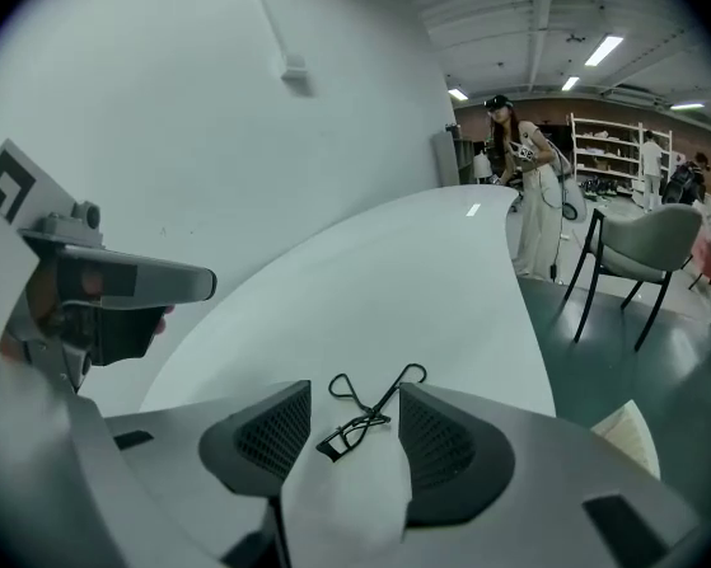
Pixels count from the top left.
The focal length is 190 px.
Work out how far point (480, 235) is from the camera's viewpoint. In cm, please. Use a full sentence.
Point (480, 235) has a depth from the camera of 31.6 cm.
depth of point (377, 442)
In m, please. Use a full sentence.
Looking through the camera, point (377, 442) is about 0.114 m away.
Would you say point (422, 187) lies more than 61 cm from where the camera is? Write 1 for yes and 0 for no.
1
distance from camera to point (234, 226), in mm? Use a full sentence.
The range from the camera to point (234, 226) is 451 mm.
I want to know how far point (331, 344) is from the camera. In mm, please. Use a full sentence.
Point (331, 344) sits 208 mm from the camera.
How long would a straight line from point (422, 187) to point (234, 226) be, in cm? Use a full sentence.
As the crow flies, point (422, 187) to point (234, 226) is 112.1 cm.
